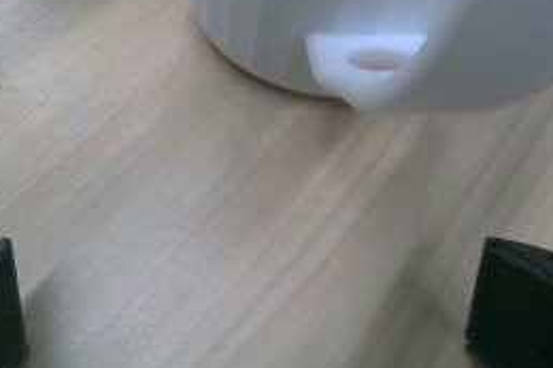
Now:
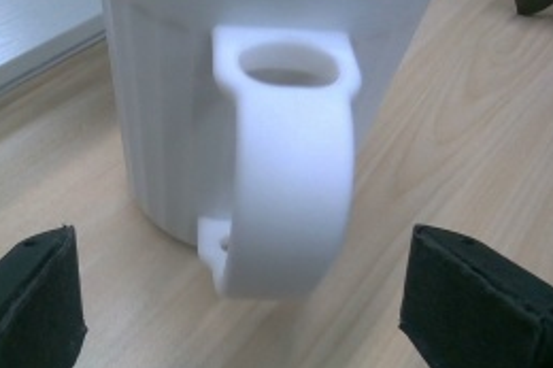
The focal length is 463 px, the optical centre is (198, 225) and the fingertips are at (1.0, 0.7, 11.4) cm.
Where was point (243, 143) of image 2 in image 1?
out of view
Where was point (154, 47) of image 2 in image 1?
out of view
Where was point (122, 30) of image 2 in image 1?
out of view
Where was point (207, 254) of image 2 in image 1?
[330, 75]
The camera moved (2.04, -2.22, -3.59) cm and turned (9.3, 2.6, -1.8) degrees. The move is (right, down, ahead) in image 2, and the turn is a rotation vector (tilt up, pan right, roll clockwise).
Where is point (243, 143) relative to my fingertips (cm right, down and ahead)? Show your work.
In image 1: out of view, so can't triangulate
Depth ≈ 7.8 cm
Right of the camera = (x - centre x) · depth / focal length = (243 - 198) · 7.8 / 463 = 0.8 cm
Down from the camera = (y - centre y) · depth / focal length = (143 - 225) · 7.8 / 463 = -1.4 cm
From the fingertips = (right, down, depth) - fingertips = (0.8, -1.4, 7.8) - (1.0, 0.7, 11.4) = (-0.2, -2.1, -3.6) cm
Between the fingers? no
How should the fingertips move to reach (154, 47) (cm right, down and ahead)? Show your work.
In image 1: out of view, so can't triangulate
Depth ≈ 10.3 cm
Right of the camera = (x - centre x) · depth / focal length = (154 - 198) · 10.3 / 463 = -1.0 cm
Down from the camera = (y - centre y) · depth / focal length = (47 - 225) · 10.3 / 463 = -4.0 cm
From the fingertips = (right, down, depth) - fingertips = (-1.0, -4.0, 10.3) - (1.0, 0.7, 11.4) = (-2.0, -4.7, -1.1) cm
Between the fingers? no
